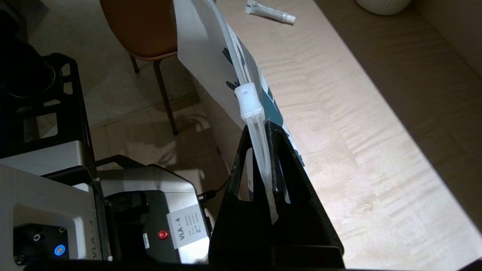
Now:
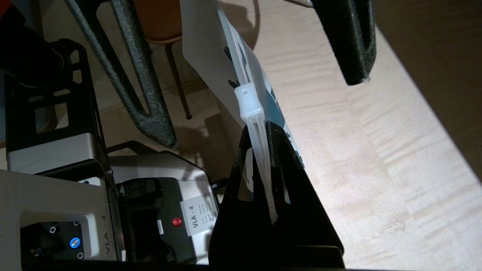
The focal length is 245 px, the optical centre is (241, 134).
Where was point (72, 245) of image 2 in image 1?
[57, 253]
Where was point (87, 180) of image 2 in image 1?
[75, 186]
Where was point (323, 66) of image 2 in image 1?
[298, 71]
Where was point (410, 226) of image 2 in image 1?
[376, 207]
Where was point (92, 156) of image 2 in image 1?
[80, 163]
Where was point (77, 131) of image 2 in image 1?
[66, 139]
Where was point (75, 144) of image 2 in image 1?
[64, 152]
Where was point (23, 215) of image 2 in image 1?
[16, 208]
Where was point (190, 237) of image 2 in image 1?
[177, 250]
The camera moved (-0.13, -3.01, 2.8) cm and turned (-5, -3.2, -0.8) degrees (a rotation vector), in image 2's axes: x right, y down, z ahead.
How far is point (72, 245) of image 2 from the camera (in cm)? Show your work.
In image 1: (57, 253)
Lens distortion: small
With the camera's turn undone = (57, 253) rotated by (5, 3.2, 0.8) degrees = (82, 221)
Shift in y = 221 - 245 = -24 px
Pixels from centre = 221 - 134 = 87 px
Depth = (focal length · move down - pixels from centre · move ahead) / shift = (245 · (-3.01) - 87 · 2.8) / (-24) = (-737.45 - 243.6) / (-24) = -981.05 / (-24) = 40.9 cm
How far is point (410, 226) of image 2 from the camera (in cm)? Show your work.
In image 1: (376, 207)
Lens distortion: small
With the camera's turn undone = (376, 207) rotated by (5, 3.2, 0.8) degrees = (390, 188)
Shift in y = 188 - 226 = -38 px
Pixels from centre = 188 - 134 = 54 px
Depth = (focal length · move down - pixels from centre · move ahead) / shift = (245 · (-3.01) - 54 · 2.8) / (-38) = (-737.45 - 151.2) / (-38) = -888.65 / (-38) = 23.4 cm
